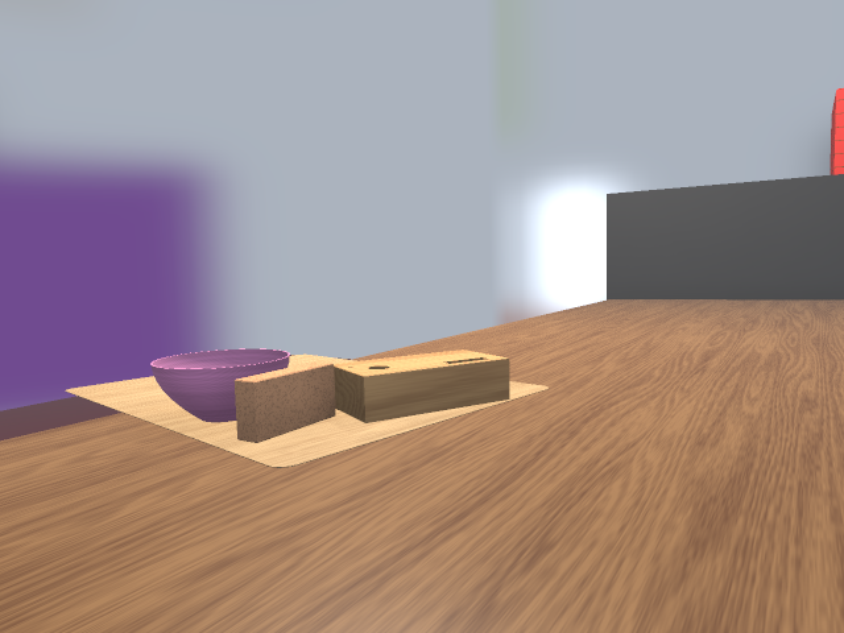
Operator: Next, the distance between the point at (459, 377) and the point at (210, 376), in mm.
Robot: About 192 millimeters
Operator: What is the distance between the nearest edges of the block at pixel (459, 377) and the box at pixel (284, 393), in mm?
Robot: About 10 millimeters
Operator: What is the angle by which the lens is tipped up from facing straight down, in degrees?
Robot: About 85 degrees
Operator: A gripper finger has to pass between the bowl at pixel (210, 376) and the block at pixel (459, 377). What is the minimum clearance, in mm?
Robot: About 34 millimeters
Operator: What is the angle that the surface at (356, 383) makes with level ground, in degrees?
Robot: About 89 degrees
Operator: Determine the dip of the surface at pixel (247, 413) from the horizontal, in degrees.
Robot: About 90 degrees
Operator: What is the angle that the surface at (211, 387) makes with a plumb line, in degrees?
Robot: About 25 degrees
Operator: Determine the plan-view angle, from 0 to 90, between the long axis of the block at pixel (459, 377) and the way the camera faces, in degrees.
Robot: About 60 degrees
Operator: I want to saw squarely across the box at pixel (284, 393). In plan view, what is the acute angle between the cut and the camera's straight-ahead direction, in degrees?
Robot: About 59 degrees
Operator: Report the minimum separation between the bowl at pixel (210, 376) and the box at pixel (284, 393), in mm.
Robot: About 11 millimeters
